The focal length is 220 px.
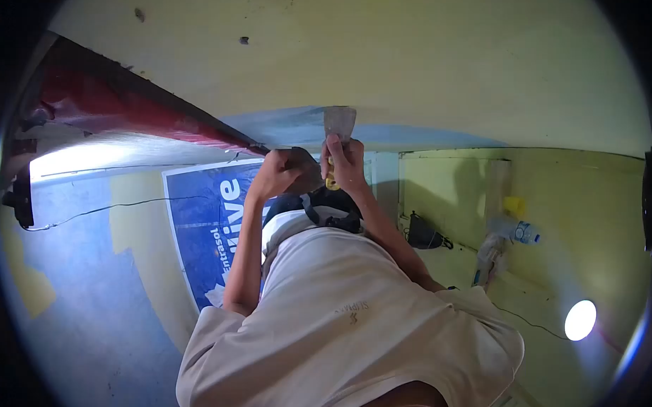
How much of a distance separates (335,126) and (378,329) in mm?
285

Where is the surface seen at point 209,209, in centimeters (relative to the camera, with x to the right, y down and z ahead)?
(-117.1, 6.4, 196.3)

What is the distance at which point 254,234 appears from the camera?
400mm

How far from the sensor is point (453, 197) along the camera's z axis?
1.261 meters

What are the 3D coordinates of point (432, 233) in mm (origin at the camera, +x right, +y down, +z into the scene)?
(842, 236, 1566)

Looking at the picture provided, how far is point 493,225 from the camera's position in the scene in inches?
33.28

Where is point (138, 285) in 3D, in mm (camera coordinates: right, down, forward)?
(-1689, 739, 1289)

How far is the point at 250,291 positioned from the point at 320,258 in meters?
0.184

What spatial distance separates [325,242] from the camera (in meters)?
0.376

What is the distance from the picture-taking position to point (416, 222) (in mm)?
1822

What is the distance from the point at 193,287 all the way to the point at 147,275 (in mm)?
959

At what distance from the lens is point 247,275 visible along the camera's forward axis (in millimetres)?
391

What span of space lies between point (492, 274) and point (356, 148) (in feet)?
3.791

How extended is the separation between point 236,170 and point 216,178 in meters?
0.240

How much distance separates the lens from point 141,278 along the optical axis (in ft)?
4.240

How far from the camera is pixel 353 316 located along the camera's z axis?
0.205 m

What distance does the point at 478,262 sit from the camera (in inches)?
35.57
